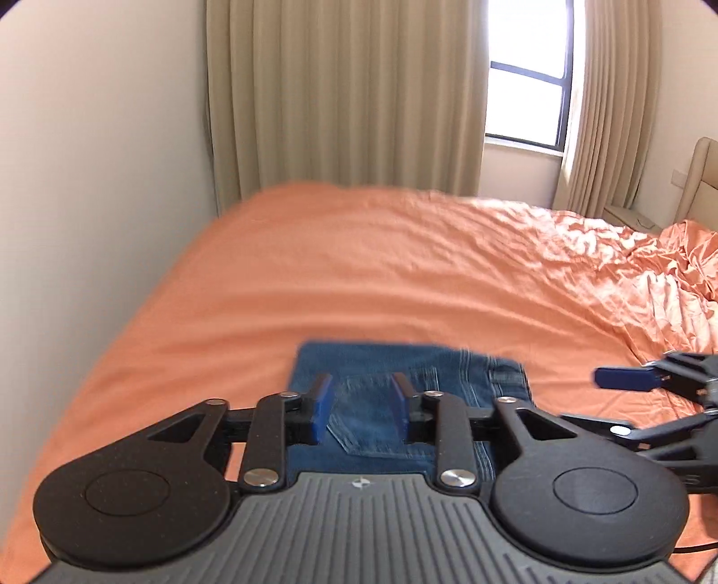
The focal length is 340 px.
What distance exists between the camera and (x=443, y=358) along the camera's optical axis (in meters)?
0.434

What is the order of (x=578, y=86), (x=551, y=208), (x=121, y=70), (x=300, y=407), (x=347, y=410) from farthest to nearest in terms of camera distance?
(x=551, y=208) > (x=578, y=86) > (x=121, y=70) > (x=347, y=410) > (x=300, y=407)

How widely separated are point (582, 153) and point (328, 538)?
199.4cm

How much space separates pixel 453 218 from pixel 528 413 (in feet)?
2.929

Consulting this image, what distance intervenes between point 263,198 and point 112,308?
0.643 meters

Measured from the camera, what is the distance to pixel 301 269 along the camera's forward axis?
0.641 m

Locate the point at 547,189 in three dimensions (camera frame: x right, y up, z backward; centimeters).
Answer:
(110.9, 64.0, -168.0)

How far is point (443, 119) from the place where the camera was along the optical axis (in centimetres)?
140.8

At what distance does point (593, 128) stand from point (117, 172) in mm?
2227

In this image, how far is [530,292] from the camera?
63.4cm

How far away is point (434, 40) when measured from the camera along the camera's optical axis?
117.8 centimetres

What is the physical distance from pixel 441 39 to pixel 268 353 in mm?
1533

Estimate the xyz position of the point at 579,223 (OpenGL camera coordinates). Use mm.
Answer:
(789, 268, -990)

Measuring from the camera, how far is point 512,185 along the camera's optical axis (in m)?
1.677

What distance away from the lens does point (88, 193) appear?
2.353 feet

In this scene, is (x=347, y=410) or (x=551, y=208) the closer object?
(x=347, y=410)

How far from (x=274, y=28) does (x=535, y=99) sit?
149.5 cm

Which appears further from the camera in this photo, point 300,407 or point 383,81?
point 383,81

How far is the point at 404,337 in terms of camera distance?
513 millimetres

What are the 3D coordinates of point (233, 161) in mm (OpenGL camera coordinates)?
(-690, 720, -1567)

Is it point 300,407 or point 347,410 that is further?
point 347,410

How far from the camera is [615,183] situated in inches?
58.35

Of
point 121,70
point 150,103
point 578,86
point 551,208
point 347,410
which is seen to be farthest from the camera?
point 551,208
